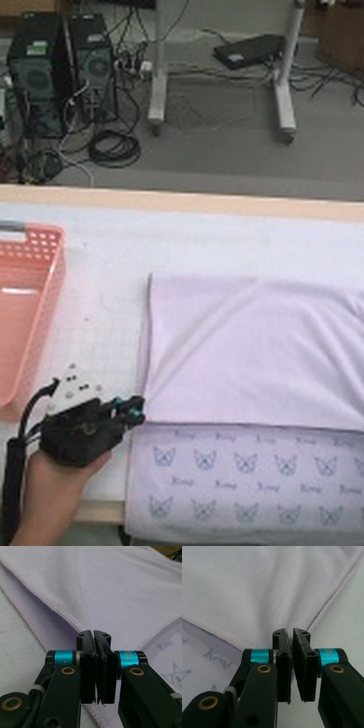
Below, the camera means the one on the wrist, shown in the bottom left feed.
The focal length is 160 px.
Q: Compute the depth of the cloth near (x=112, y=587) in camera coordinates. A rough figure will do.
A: 0.24 m
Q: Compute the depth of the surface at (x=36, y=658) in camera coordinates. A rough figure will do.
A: 0.13 m
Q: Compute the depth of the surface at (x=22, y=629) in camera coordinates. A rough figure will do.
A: 0.14 m
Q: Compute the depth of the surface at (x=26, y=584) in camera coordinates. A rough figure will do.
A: 0.17 m
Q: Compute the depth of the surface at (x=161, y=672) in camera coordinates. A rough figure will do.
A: 0.17 m
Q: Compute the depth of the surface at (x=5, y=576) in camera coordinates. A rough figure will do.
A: 0.18 m
